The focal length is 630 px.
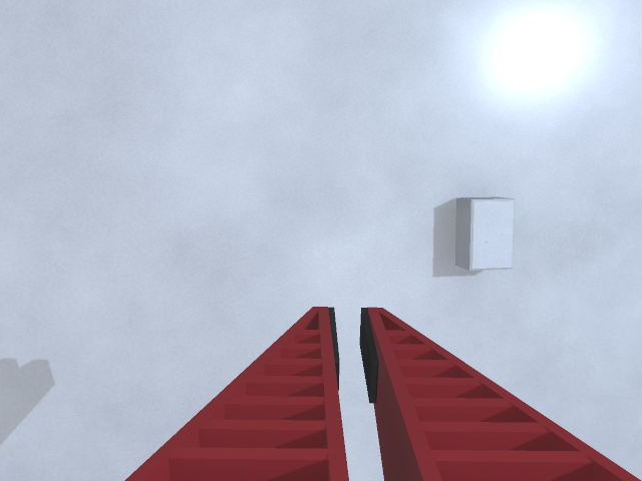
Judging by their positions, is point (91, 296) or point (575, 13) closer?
point (91, 296)

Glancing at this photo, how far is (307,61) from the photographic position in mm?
245

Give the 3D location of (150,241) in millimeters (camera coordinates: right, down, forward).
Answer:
(-65, 0, 242)

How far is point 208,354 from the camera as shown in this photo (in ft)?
0.823

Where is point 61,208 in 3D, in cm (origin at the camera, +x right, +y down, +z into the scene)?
(-9.7, -1.2, 23.4)

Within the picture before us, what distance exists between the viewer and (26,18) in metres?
0.224

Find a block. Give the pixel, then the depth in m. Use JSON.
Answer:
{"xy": [485, 232], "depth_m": 0.250}

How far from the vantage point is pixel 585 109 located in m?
0.270

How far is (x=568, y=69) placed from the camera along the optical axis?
26.6 centimetres

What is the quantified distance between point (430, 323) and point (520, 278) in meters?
0.044

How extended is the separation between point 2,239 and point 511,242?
19.4 centimetres

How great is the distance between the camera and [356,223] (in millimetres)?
256

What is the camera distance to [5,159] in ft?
0.749

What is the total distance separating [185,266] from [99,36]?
9.0cm

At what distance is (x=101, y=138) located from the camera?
234 mm

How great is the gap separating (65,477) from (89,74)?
15.5cm

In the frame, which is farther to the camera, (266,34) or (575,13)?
(575,13)
